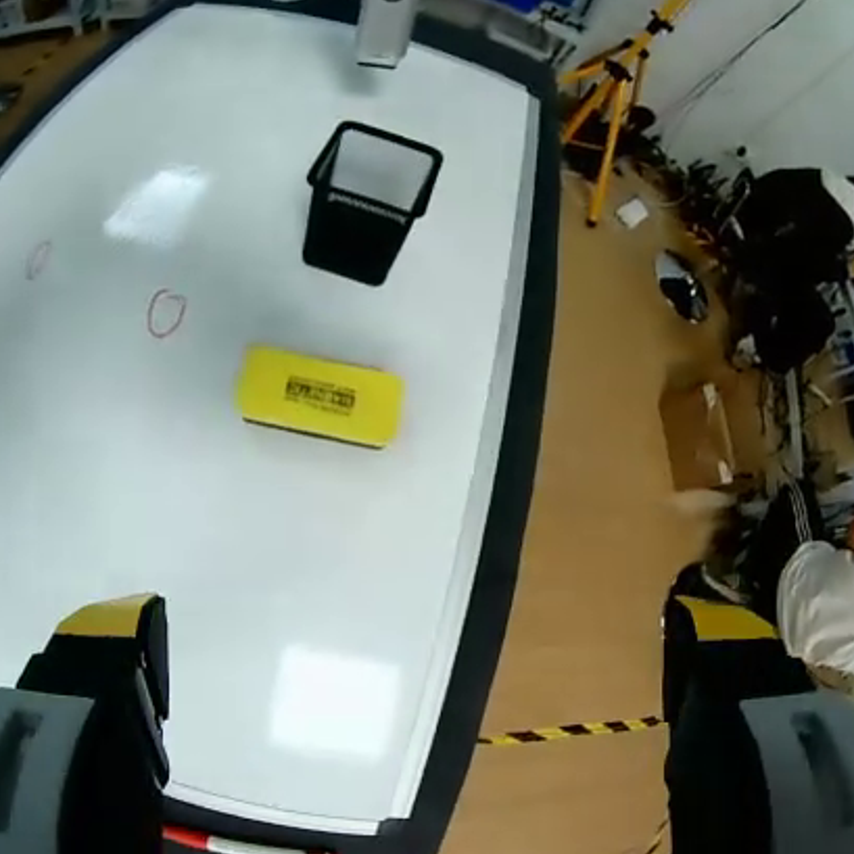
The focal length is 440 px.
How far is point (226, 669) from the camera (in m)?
0.24
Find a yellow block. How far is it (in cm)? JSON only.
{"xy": [295, 393], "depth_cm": 28.1}
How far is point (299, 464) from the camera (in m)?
0.29
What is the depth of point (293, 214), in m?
0.34
